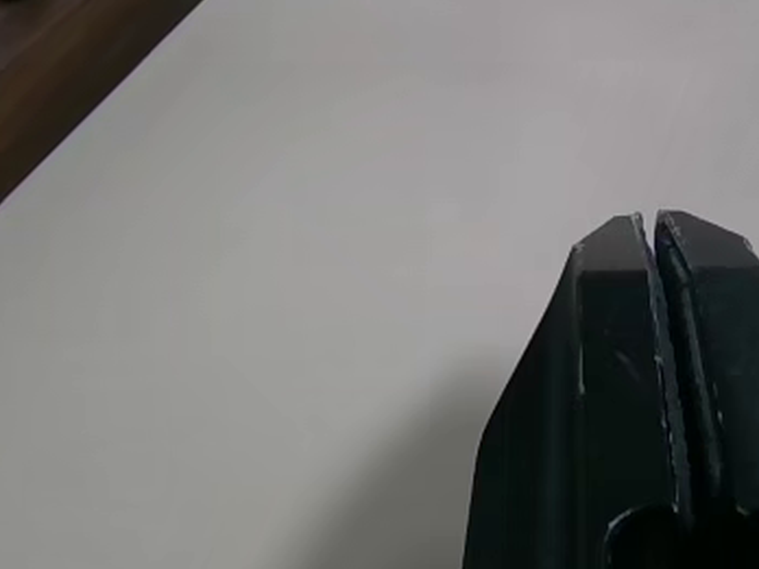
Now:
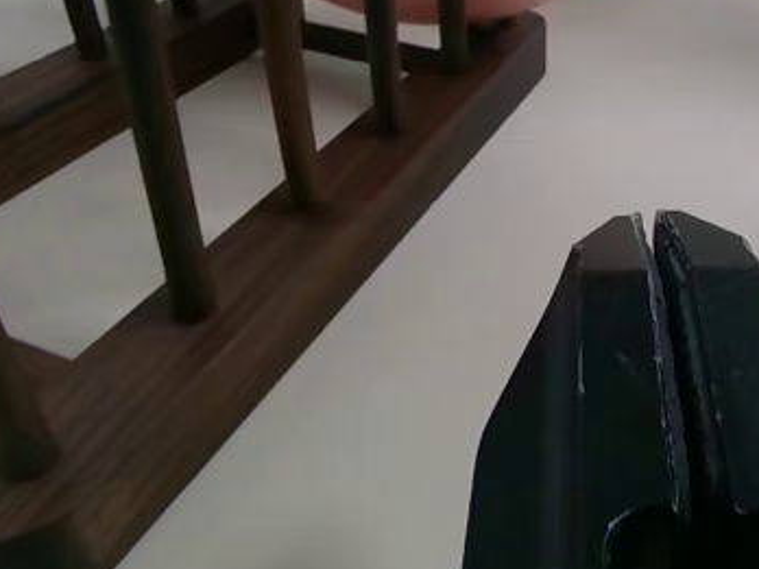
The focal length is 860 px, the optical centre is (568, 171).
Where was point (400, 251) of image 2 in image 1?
[162, 48]
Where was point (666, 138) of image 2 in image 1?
out of view
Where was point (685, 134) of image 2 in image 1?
out of view
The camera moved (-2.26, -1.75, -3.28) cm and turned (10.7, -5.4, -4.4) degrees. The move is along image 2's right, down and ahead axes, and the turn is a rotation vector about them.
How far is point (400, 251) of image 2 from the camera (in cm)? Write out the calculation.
In image 1: (162, 48)
Lens distortion: small
With the camera's turn undone = (162, 48) rotated by (-10.7, 5.4, 4.4) degrees = (265, 185)
Parallax in x = 265 - 400 = -135 px
Pixels from centre = 265 - 568 = -303 px
Depth = (focal length * move right - pixels from centre * move ahead) / parallax = (860 * (-2.26) - (-303) * (-3.28)) / (-135) = (-1943.6 - 993.84) / (-135) = -2937.44 / (-135) = 21.8 cm
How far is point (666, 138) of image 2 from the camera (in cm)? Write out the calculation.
In image 1: out of view, so can't triangulate
Depth ≈ 26.3 cm
